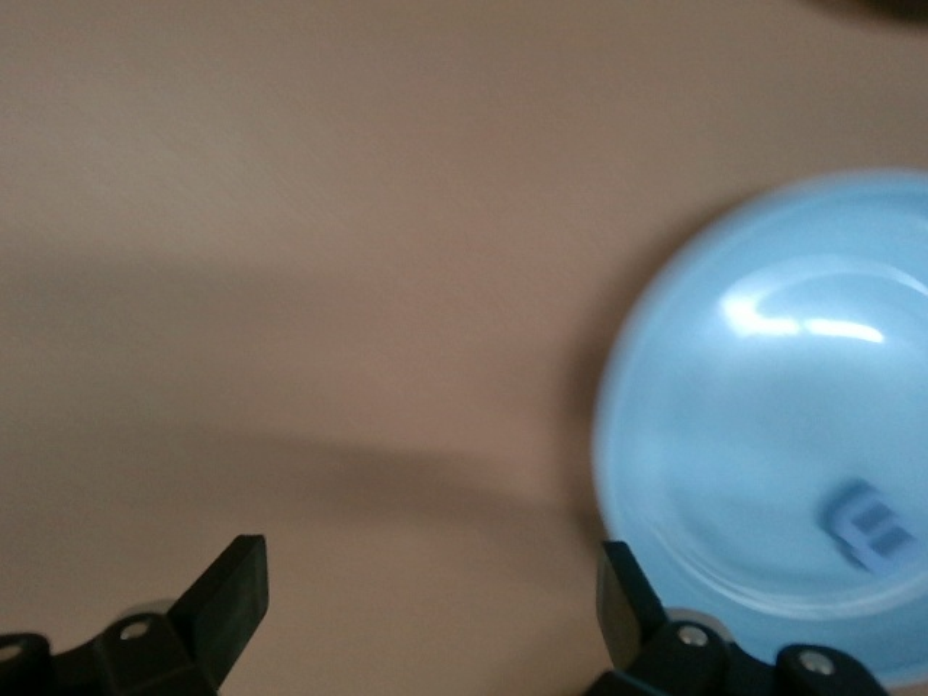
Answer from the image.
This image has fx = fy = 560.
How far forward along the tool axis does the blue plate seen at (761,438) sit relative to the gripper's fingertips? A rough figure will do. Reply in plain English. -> Along the gripper's pointing direction, the blue plate seen at (761,438) lies ahead of the fingertips by 6 centimetres.
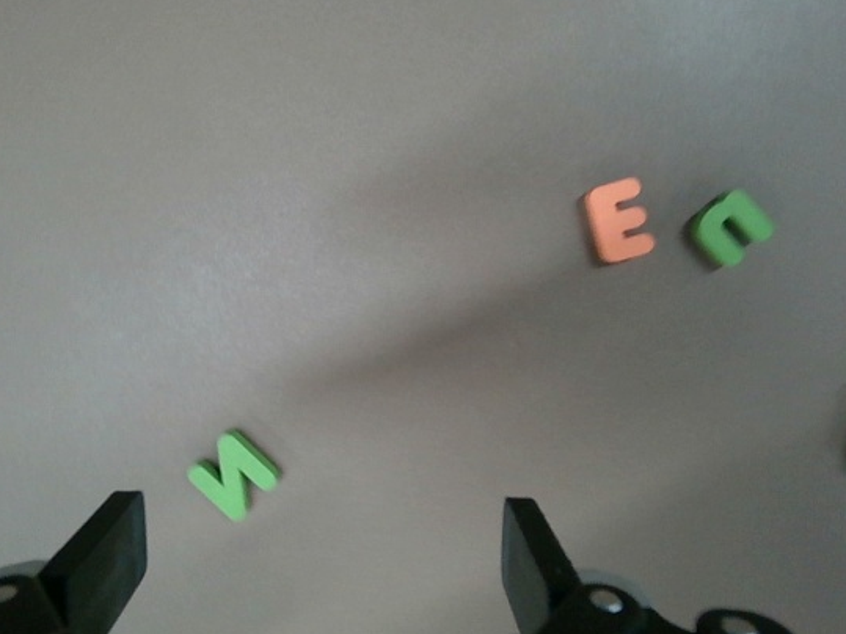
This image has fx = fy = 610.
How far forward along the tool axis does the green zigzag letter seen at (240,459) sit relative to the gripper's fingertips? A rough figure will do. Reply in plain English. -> Along the gripper's pointing direction, the green zigzag letter seen at (240,459) lies ahead of the fingertips by 10 centimetres.
